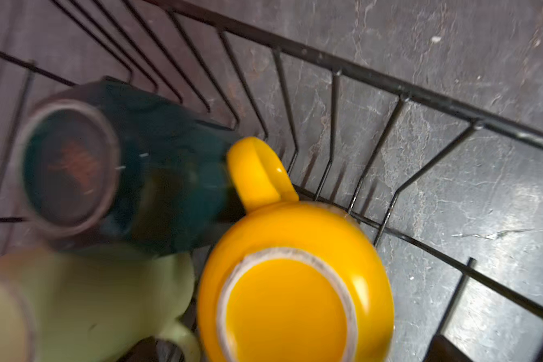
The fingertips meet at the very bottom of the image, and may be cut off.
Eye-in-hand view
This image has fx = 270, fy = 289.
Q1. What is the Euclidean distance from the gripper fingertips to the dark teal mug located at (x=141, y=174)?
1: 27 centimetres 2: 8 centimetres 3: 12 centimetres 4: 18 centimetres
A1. 2

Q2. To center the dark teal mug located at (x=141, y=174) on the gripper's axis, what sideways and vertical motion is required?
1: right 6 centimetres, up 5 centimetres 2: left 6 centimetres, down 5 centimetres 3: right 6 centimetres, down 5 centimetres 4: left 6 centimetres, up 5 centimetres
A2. 4

